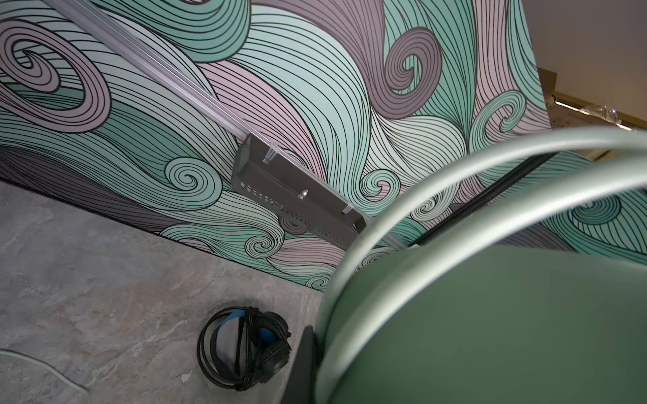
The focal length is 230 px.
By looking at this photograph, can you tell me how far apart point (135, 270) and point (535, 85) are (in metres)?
1.090

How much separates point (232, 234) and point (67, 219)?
0.361 metres

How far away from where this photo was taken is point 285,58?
17.74 inches

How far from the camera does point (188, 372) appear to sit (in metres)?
0.489

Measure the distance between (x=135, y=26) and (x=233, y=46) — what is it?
0.155 meters

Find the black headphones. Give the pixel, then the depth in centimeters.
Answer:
(245, 349), 54.9 centimeters

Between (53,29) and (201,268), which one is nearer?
(53,29)

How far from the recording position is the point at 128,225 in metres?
0.584

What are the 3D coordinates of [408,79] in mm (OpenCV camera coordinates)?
(207, -274, 519)

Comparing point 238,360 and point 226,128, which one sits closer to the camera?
point 226,128

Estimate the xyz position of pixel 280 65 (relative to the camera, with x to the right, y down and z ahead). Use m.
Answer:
(-0.077, -0.268, 0.456)

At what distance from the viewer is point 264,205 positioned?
18.39 inches

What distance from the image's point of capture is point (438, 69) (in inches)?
20.40

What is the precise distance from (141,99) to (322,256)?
67.2 cm

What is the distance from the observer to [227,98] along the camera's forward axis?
0.477 metres

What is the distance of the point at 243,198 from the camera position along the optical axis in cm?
64.7

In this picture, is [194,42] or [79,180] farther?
[79,180]

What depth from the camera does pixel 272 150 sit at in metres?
0.521
